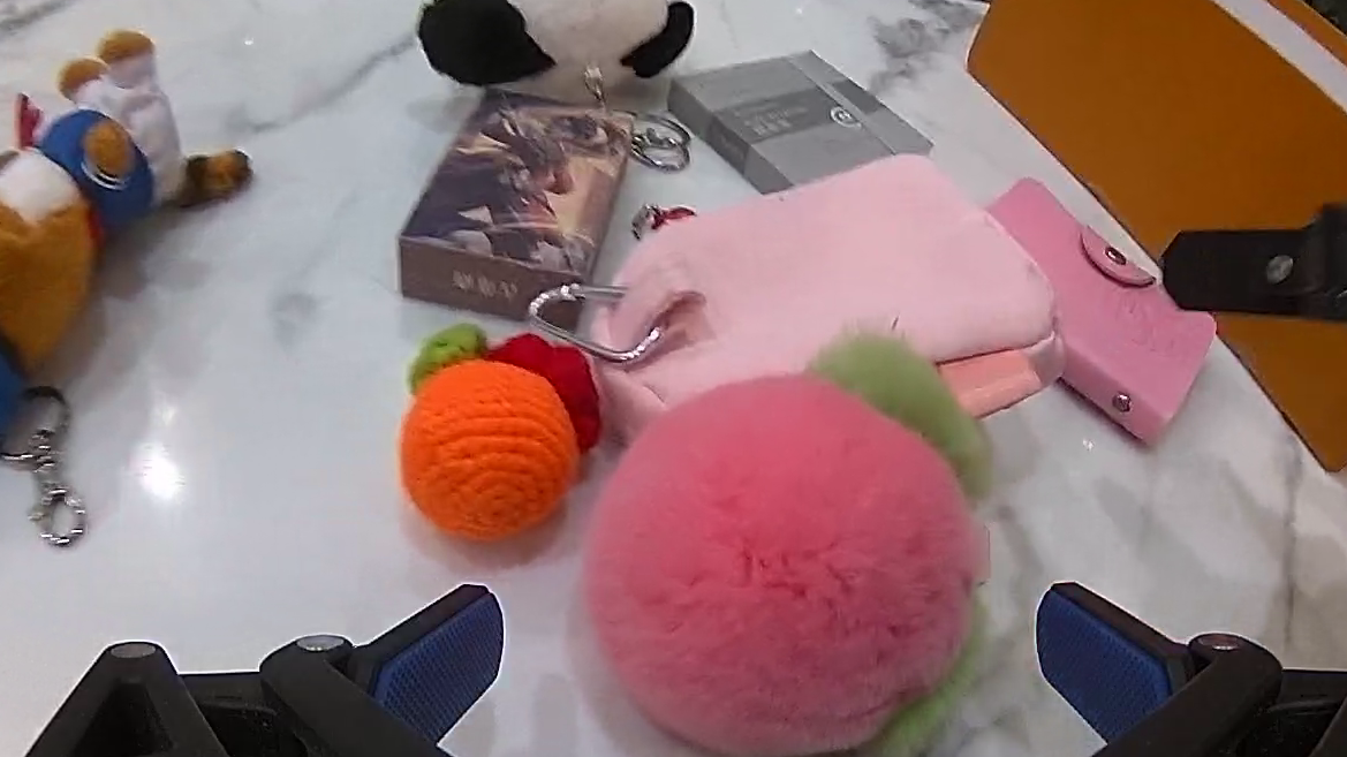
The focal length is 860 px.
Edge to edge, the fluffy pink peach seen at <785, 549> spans 8 cm.
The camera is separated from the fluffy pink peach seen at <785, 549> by 15 cm.
